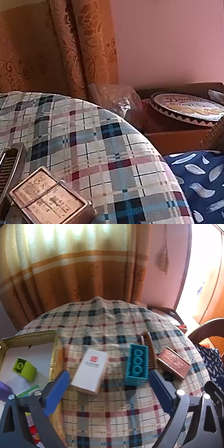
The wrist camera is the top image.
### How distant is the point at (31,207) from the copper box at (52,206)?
1.9 cm

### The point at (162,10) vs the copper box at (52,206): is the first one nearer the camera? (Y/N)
N

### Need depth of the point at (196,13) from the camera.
82.2 cm

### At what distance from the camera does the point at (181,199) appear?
18.9 cm

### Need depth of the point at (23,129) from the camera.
31.2 cm

